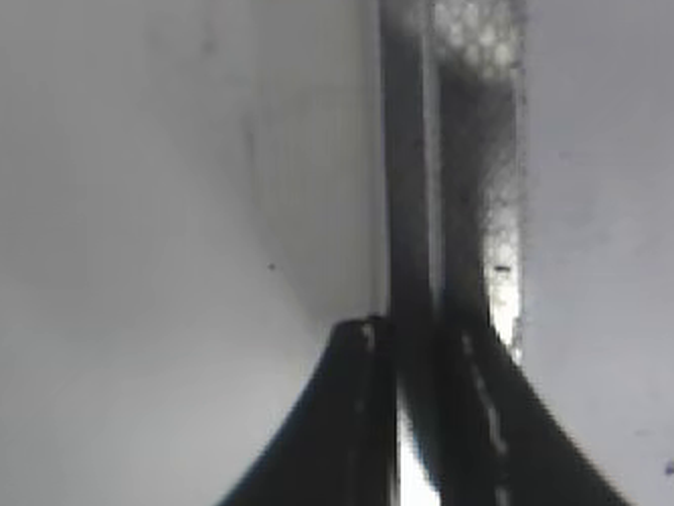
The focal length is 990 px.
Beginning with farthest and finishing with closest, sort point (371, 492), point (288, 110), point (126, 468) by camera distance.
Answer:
point (126, 468)
point (288, 110)
point (371, 492)

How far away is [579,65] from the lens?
103 millimetres

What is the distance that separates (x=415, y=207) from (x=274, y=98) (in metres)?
0.02

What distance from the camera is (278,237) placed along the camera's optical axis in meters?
0.11

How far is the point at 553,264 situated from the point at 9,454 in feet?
0.23

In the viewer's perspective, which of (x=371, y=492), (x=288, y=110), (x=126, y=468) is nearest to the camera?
(x=371, y=492)

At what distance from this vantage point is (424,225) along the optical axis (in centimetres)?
10.9

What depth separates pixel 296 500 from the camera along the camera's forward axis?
0.272 ft

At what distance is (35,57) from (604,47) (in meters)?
0.06

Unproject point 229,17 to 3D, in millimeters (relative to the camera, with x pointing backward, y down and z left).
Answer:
(-101, -24, 11)

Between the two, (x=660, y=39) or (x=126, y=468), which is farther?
(x=126, y=468)

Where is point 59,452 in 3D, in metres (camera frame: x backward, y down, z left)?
(-0.131, 0.025, 0.035)

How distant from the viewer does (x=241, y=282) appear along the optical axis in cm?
12.3

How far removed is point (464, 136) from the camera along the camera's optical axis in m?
0.10

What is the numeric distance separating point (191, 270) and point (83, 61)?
2.8 centimetres

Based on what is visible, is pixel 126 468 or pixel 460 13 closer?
pixel 460 13

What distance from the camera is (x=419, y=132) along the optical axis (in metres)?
0.10

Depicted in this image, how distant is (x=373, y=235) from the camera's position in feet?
0.36

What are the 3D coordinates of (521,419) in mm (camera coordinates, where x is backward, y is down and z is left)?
(-95, 15, -17)

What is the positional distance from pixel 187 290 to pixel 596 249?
4.9cm

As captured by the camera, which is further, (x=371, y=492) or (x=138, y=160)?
(x=138, y=160)

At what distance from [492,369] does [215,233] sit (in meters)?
0.04

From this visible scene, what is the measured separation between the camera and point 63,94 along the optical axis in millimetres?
110
